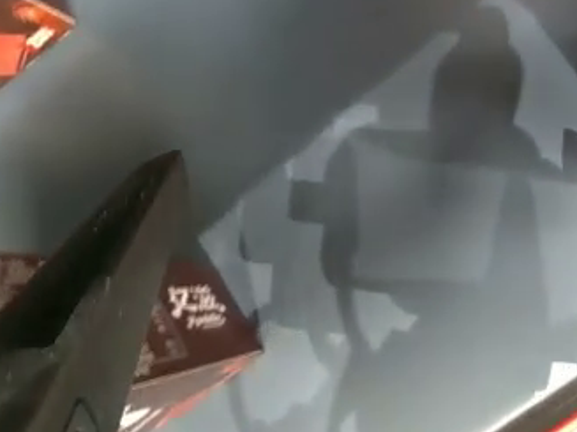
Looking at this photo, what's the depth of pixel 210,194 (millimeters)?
233
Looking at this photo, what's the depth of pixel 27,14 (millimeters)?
251
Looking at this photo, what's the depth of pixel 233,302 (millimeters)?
224
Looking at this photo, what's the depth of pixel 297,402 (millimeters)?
213
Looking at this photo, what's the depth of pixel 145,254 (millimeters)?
108
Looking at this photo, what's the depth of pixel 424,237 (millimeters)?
198
